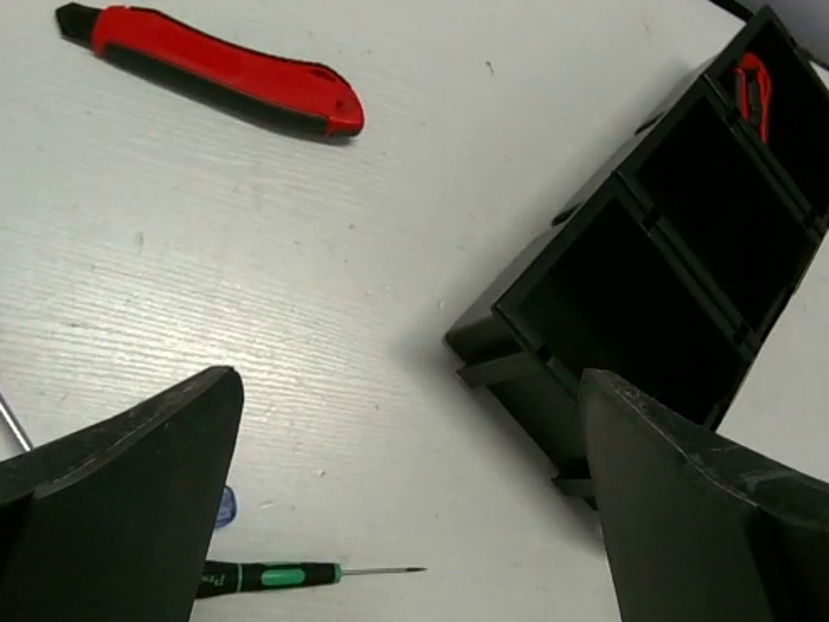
> To push the black-green screwdriver at column 285, row 579 off the nearer of the photo's left and right edges, which side of it do I poke, left or right?
right
> Which side should I shove the black-green screwdriver at column 285, row 579 from, right or left, so it slides out of the frame across the closer side edge?
right
